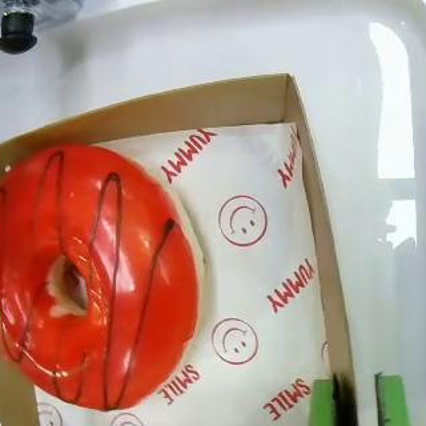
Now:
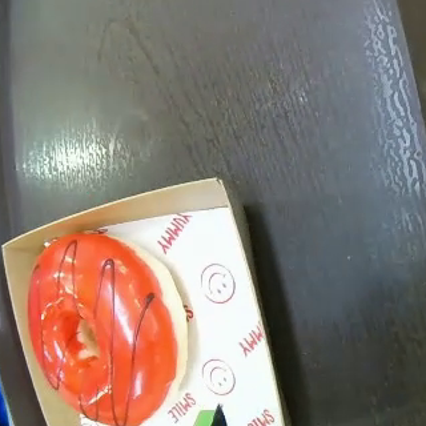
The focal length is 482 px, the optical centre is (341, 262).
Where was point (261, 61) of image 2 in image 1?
out of view
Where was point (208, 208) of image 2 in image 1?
moved
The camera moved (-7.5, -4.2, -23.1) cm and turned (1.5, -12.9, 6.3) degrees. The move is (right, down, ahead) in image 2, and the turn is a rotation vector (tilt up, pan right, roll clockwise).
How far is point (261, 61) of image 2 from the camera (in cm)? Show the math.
In image 1: out of view, so can't triangulate
Depth by eye ~ 19.0 cm
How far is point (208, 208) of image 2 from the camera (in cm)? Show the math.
In image 1: it moved, so can't triangulate
Depth by eye ~ 18.2 cm
